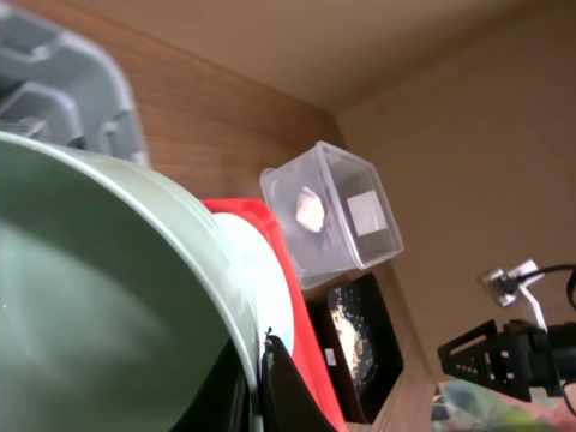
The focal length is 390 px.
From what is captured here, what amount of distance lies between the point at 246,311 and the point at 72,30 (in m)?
0.37

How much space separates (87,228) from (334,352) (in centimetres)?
46.6

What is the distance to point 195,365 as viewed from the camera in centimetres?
12.4

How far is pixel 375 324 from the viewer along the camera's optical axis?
758 millimetres

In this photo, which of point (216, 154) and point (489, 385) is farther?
point (216, 154)

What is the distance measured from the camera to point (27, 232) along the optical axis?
0.368 ft

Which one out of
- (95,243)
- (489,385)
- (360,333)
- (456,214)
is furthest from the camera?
(456,214)

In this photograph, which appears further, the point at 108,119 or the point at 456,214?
the point at 456,214

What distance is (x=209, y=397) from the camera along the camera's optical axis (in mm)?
63

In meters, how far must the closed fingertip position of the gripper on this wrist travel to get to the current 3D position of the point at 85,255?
0.06

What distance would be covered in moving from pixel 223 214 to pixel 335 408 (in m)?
0.30

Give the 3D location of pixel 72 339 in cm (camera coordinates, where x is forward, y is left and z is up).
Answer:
(12.2, 7.1, -4.1)

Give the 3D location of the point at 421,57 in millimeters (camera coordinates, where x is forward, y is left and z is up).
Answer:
(852, -283, 339)

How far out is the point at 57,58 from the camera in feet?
0.68

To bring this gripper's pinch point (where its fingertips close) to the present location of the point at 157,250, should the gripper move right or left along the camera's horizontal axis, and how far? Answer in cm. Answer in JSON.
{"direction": "left", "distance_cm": 3.0}

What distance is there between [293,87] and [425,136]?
0.37 metres

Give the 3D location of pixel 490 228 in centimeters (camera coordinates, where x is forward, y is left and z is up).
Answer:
(90.8, -45.2, -2.9)

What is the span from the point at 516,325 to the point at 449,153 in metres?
0.59

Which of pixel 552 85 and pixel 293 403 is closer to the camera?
pixel 293 403

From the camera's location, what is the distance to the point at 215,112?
0.52m

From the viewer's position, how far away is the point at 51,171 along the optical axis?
0.314ft

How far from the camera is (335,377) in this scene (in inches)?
20.69

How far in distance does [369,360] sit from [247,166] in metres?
0.41

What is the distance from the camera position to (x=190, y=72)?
49.4cm

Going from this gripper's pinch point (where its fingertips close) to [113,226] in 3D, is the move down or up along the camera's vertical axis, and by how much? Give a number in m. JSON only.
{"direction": "up", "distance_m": 0.031}

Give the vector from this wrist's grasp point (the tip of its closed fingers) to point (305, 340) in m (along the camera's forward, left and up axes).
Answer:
(0.421, -0.030, -0.130)

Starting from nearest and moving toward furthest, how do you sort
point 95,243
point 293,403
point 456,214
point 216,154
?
point 293,403
point 95,243
point 216,154
point 456,214
